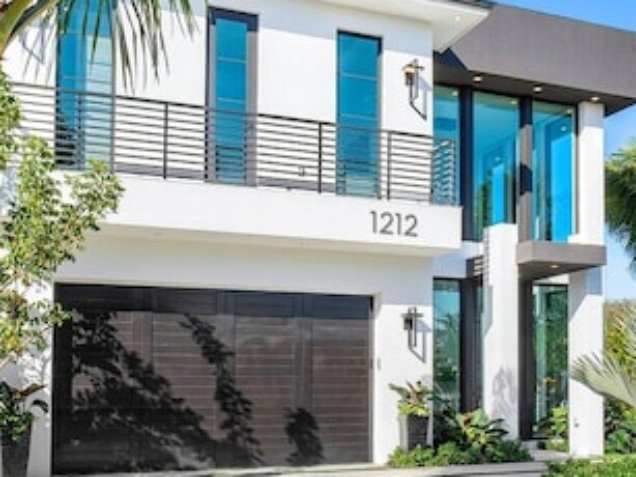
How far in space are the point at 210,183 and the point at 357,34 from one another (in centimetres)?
381

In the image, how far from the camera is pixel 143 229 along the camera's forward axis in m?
11.8

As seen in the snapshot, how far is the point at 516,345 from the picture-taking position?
14.6 meters

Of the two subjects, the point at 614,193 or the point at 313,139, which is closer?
the point at 313,139

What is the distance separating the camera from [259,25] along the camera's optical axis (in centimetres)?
1335

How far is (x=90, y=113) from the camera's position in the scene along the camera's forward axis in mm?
12442

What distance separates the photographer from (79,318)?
12.4m

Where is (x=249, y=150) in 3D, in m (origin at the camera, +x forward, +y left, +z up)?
(13.06, 0.97, 1.28)

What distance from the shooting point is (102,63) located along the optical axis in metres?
12.6

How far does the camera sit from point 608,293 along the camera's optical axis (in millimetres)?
15338

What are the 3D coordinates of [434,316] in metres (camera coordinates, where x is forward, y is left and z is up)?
(15.07, -2.04, -1.36)

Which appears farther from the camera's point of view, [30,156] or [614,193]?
[614,193]

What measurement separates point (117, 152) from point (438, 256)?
5042 millimetres

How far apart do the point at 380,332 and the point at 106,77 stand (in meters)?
5.41

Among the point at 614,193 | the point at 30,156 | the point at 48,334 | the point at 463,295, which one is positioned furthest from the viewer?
the point at 614,193

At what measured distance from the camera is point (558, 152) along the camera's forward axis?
1639 cm

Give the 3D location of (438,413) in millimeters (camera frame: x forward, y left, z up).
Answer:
(13865, -1953, -2850)

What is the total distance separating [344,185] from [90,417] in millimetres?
5015

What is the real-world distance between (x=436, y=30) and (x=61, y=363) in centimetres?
768

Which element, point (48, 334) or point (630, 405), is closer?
point (630, 405)

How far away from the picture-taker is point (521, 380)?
53.9ft

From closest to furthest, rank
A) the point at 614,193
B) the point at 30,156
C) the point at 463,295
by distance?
the point at 30,156, the point at 463,295, the point at 614,193

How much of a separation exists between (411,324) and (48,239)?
6253 millimetres
